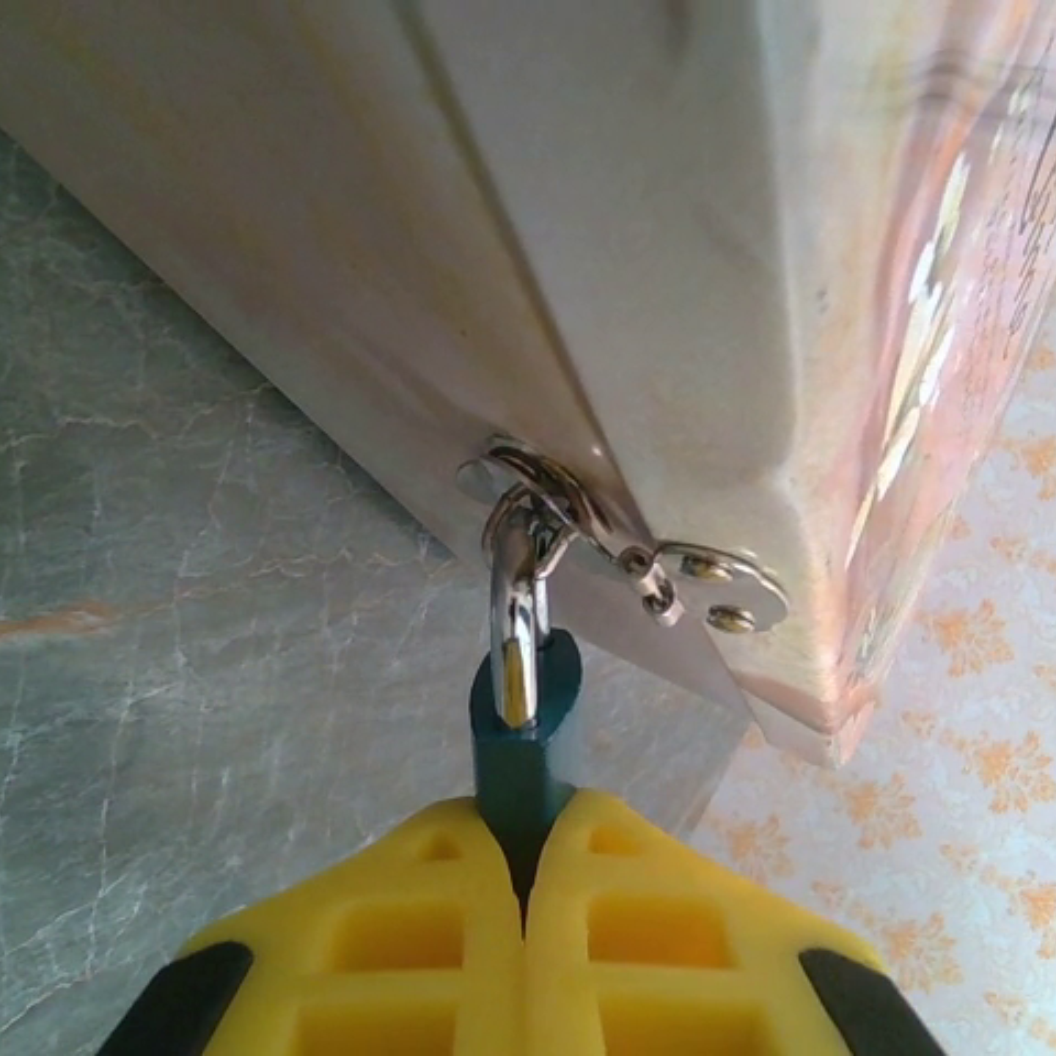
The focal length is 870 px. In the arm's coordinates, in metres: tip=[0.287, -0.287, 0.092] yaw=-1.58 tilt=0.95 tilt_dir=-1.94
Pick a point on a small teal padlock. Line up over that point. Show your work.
Small teal padlock: at (522, 738)
Going straight down, the gripper lands at: (103, 548)
Offset right in the image ≈ 0.001 m
Offset up in the image ≈ 0.020 m (as if seen from straight overhead; perspective puts the point's pixel below the landing spot)
Image right, in the arm's axes = (cos(yaw), sin(yaw)) = (cos(-1.58), sin(-1.58)) = (-0.009, -1.000)
Image up, in the arm's axes = (-sin(yaw), cos(yaw)) = (1.000, -0.009)
Move = offset right · image right + offset up · image up = 0.001 · (-0.009, -1.000) + 0.020 · (1.000, -0.009) = (0.020, -0.001) m
New position = tip + move = (0.287, -0.287) + (0.020, -0.001) = (0.307, -0.288) m
Length of the move = √(0.020² + (-0.001)²) = 0.02002 m
Lined up to begin with (within 0.02 m)? 0.02002 ≥ 0.02, so no
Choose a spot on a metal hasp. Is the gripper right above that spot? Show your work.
Metal hasp: at (709, 581)
Going straight down, the gripper lands at: (103, 548)
Offset right in the image ≈ 0.023 m
Offset up in the image ≈ 0.027 m (as if seen from straight overhead; perspective puts the point's pixel below the landing spot)
Image right, in the arm's axes = (cos(yaw), sin(yaw)) = (cos(-1.58), sin(-1.58)) = (-0.009, -1.000)
Image up, in the arm's axes = (-sin(yaw), cos(yaw)) = (1.000, -0.009)
Move = offset right · image right + offset up · image up = 0.023 · (-0.009, -1.000) + 0.027 · (1.000, -0.009) = (0.027, -0.023) m
New position = tip + move = (0.287, -0.287) + (0.027, -0.023) = (0.314, -0.310) m
Length of the move = √(0.027² + (-0.023)²) = 0.035 m
Lined up (within 0.02 m)? 0.035 ≥ 0.02, so no
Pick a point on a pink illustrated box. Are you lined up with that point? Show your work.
Pink illustrated box: at (764, 265)
Going straight down, the gripper lands at: (103, 548)
Offset right in the image ≈ 0.014 m
Offset up in the image ≈ 0.064 m
Image right, in the arm's axes = (cos(yaw), sin(yaw)) = (cos(-1.58), sin(-1.58)) = (-0.009, -1.000)
Image up, in the arm's axes = (-sin(yaw), cos(yaw)) = (1.000, -0.009)
Move = offset right · image right + offset up · image up = 0.014 · (-0.009, -1.000) + 0.064 · (1.000, -0.009) = (0.064, -0.015) m
New position = tip + move = (0.287, -0.287) + (0.064, -0.015) = (0.351, -0.302) m
Length of the move = √(0.064² + (-0.015)²) = 0.066 m
Lined up (within 0.02 m)? 0.066 ≥ 0.02, so no
